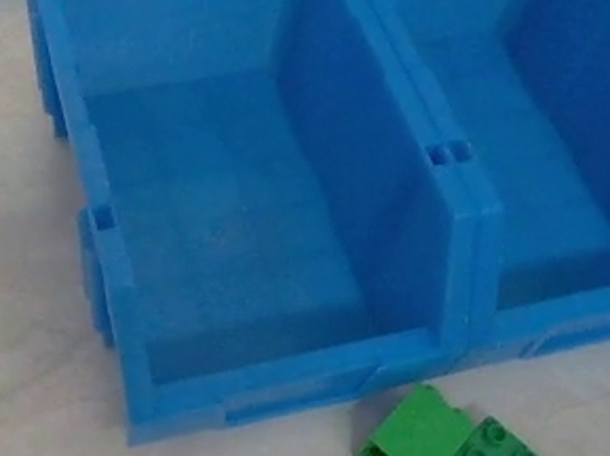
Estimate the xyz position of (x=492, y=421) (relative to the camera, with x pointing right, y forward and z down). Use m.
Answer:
(0.086, 0.406, 0.091)

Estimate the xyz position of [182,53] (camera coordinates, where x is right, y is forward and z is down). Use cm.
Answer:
(-7.1, 48.2, -10.1)

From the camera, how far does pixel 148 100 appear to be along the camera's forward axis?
1.608ft

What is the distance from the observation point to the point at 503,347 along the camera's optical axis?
395 mm

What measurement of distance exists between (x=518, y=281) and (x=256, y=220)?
0.143m

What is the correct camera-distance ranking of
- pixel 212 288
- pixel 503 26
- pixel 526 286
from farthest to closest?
pixel 503 26 → pixel 526 286 → pixel 212 288

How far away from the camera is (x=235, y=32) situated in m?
0.482

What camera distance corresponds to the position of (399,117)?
378mm

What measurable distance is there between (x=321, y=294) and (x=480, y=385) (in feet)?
0.296

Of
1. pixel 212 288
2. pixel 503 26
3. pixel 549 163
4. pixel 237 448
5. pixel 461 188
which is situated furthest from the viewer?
pixel 503 26

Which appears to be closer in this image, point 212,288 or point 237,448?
point 237,448

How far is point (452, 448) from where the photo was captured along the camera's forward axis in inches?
14.99

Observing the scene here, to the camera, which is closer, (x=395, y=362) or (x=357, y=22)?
(x=395, y=362)

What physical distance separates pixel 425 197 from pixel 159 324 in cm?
14.6

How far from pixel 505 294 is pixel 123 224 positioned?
0.207 m

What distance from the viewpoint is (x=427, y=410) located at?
1.271 ft

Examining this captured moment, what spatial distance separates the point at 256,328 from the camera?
1.398 feet

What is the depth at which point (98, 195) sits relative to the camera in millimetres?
324

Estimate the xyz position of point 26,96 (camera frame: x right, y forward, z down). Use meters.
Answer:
(-0.167, 0.484, -0.080)

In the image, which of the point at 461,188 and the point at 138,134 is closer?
the point at 461,188

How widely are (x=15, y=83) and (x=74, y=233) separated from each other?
115 millimetres

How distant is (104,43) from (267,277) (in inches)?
6.24

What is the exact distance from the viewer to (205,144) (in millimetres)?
481
